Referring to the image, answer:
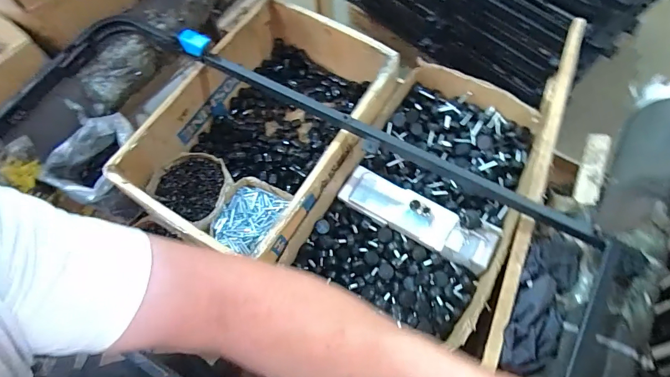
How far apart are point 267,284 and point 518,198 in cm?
45.2

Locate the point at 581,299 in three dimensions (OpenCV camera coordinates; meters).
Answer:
(0.371, 0.167, 0.584)

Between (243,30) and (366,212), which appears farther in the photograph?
(243,30)

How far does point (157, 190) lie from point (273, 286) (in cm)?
57.1

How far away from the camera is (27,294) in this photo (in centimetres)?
24.5

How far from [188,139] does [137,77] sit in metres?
0.166

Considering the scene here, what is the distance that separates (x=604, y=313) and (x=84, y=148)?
965 millimetres

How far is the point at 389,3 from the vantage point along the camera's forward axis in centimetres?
175.8

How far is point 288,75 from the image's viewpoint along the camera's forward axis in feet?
3.185

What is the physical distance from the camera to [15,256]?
24.7cm

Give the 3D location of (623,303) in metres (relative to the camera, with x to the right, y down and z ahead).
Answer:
(0.426, 0.170, 0.572)

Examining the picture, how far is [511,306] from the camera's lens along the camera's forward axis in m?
0.593

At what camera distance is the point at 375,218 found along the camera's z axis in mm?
780

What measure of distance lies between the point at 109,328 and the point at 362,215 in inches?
21.90

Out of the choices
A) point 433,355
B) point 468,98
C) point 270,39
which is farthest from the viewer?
point 270,39

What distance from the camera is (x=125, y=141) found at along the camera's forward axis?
778 mm

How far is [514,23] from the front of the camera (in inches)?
50.91

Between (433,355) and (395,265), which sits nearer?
(433,355)

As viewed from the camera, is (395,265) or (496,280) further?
(395,265)

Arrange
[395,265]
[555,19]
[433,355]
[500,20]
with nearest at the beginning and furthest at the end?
[433,355] < [395,265] < [555,19] < [500,20]

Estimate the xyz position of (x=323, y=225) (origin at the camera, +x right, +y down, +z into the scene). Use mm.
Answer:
(-23, 73, 763)

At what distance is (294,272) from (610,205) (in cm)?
59.4

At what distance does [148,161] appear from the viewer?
806 mm
